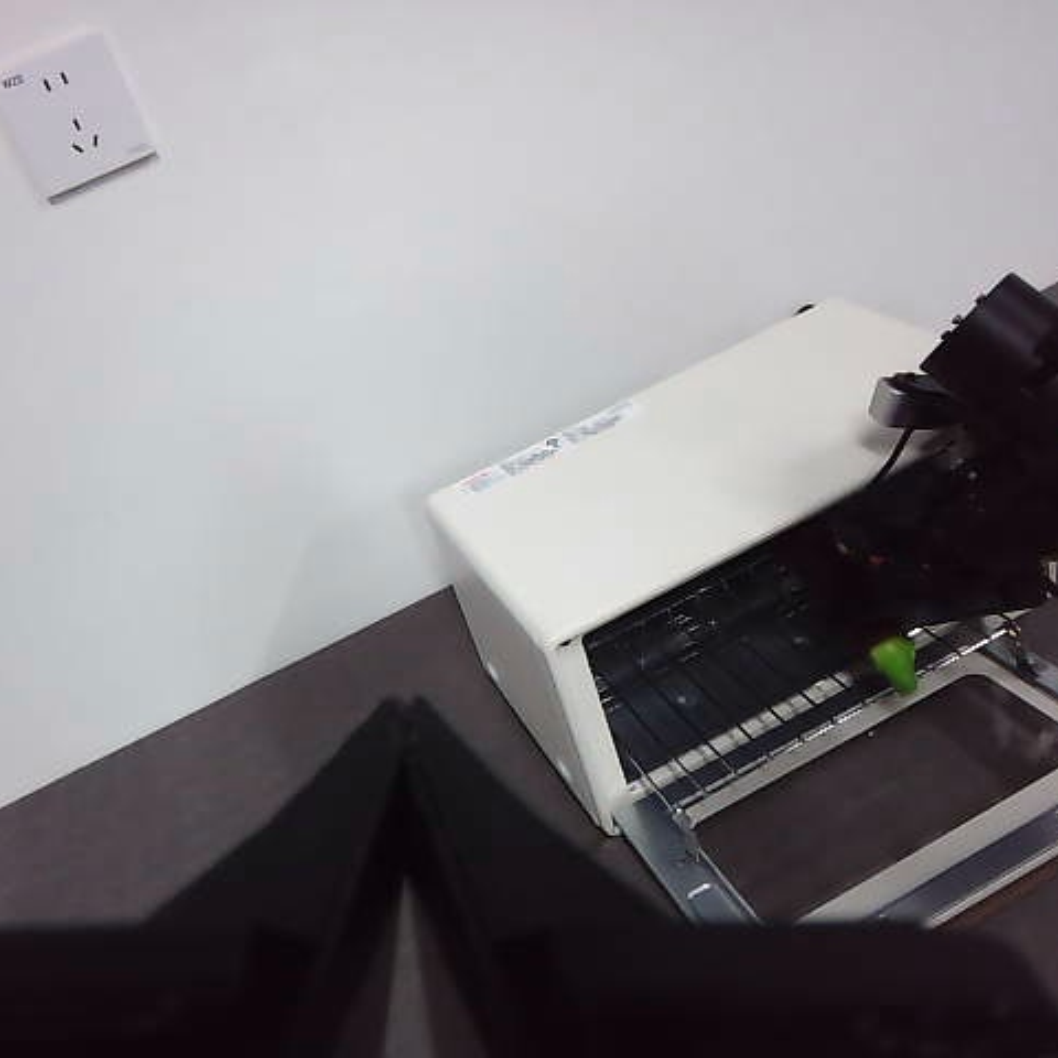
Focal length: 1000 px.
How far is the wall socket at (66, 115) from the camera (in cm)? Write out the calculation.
Real size ≈ 8.7 cm
Edge pixels: (14, 139), (129, 88)
Apparent size = √((129 − 14)² + (139 − 88)²) = 126 px
Depth = focal length × real size / apparent size = 1000 × 8.7 / 126 = 69.0 cm
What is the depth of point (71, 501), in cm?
82.6
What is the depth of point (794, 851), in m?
0.635
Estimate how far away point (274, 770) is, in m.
0.848
